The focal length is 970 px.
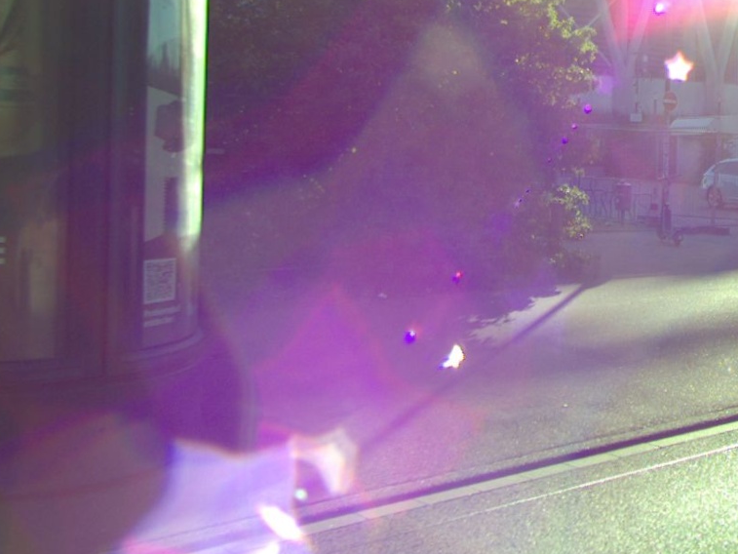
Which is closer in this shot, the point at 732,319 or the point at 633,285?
the point at 732,319

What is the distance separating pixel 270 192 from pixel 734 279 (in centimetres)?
565

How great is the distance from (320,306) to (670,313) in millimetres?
3375

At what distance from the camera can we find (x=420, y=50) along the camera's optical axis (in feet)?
34.6

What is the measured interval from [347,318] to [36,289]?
4.53 metres

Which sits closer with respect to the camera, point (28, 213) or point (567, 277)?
point (28, 213)

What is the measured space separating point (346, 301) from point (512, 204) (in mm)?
2775

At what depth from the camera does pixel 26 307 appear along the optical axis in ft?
15.4

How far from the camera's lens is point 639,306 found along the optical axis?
9.52m

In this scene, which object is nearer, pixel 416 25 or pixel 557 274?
pixel 416 25

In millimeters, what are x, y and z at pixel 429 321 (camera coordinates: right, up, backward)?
(571, -377, -8881)

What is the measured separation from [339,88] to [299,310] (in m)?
2.28

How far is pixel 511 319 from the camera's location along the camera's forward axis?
350 inches

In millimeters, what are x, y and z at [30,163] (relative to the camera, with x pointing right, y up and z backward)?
(-1477, 500, -4592)

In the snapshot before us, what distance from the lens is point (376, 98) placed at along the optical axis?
10414mm

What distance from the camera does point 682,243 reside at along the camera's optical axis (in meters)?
15.7

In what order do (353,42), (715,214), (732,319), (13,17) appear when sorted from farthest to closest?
(715,214) > (353,42) > (732,319) > (13,17)

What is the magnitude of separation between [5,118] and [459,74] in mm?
6735

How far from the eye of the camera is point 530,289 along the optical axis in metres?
10.7

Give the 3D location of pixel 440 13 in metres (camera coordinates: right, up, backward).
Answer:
(0.81, 2.89, -10.85)

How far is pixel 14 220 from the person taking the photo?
15.1ft

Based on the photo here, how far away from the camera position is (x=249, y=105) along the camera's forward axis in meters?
11.1

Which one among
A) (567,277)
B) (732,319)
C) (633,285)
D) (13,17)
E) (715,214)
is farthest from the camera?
(715,214)
